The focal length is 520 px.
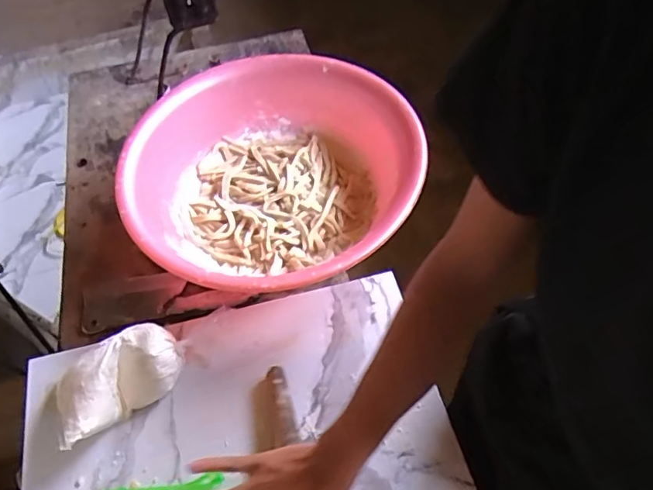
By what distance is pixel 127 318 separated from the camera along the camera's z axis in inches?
27.70

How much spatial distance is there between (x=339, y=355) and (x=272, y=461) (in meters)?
0.164

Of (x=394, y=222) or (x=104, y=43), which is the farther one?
(x=104, y=43)

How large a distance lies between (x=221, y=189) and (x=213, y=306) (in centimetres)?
21.1

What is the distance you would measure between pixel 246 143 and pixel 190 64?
28.4 cm

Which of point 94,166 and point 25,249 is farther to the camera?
point 25,249

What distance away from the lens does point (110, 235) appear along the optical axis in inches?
30.91

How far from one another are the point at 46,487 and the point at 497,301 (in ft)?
1.761

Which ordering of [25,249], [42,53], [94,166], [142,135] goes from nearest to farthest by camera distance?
[142,135]
[94,166]
[25,249]
[42,53]

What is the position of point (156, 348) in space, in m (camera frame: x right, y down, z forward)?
(-0.199, 0.121, 0.604)

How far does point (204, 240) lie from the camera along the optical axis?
76.5 cm

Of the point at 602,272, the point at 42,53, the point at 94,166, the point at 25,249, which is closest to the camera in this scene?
the point at 602,272

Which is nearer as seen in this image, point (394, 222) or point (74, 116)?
point (394, 222)

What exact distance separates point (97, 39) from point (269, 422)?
2.036 m

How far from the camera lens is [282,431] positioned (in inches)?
22.64

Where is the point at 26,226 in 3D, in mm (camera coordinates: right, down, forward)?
(-1096, -67, 1847)

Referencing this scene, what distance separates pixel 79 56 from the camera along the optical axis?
213.5cm

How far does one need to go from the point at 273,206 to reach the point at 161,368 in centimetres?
28.5

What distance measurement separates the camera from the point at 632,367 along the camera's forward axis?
306 mm

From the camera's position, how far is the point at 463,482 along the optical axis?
57.7 cm

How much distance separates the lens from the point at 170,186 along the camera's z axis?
2.594ft

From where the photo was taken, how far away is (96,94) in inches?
37.54

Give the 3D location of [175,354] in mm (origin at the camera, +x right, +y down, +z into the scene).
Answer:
(-181, 131, 618)
